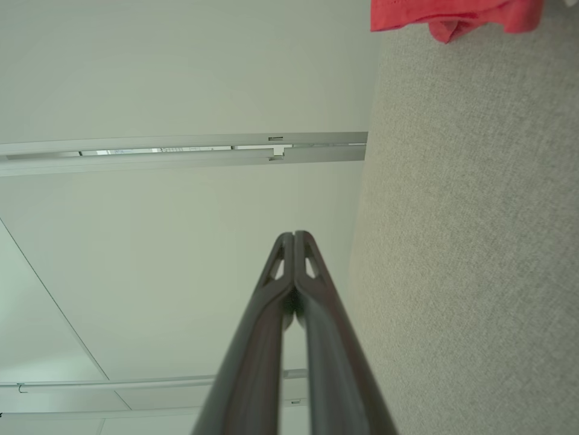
distance from camera to the spot at (x=44, y=128)? I need it in centimeters.
Answer:
Maybe 66.5 centimeters.
Can you estimate how far the spot at (x=104, y=310) is from the spot at (x=44, y=128)? I need it in centimeters.
Answer:
Straight line: 63.5 centimeters.
The spot at (x=227, y=179) is less than 200 centimeters from camera, true?
Answer:
Yep.
Please compare the spot at (x=104, y=310) and the spot at (x=197, y=119) and say which is nearer to the camera.
Answer:
The closer one is the spot at (x=197, y=119).
distance from the spot at (x=227, y=179) to the spot at (x=193, y=162)? I need it in centimeters.
Answer:
Around 9.1 centimeters.
depth check: the spot at (x=193, y=162) vs the spot at (x=68, y=356), which is farther
Answer:
Farther: the spot at (x=68, y=356)
Give me the depth of the spot at (x=488, y=85). I need it in centimeters.
Answer:
The depth is 17.0 centimeters.
